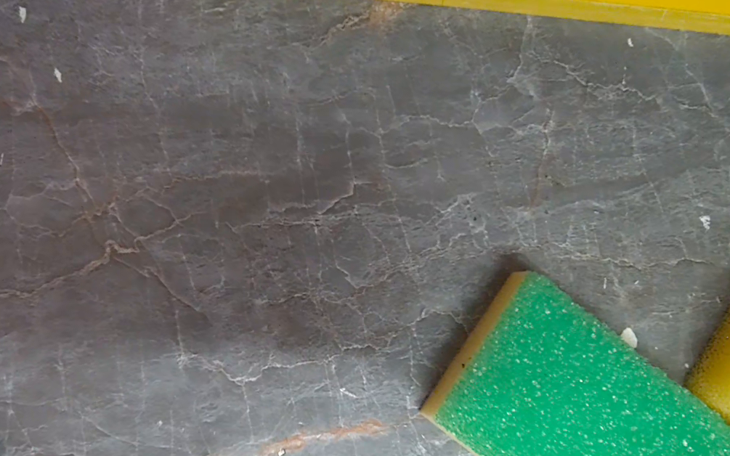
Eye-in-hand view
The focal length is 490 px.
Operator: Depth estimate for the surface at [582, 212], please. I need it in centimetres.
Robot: 22.8
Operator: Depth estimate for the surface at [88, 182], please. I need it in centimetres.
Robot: 19.7
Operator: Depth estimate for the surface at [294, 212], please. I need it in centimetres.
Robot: 20.8
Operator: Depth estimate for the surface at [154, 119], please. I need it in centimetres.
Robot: 20.5
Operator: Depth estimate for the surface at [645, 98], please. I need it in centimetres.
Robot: 24.0
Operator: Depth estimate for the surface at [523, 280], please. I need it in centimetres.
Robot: 20.2
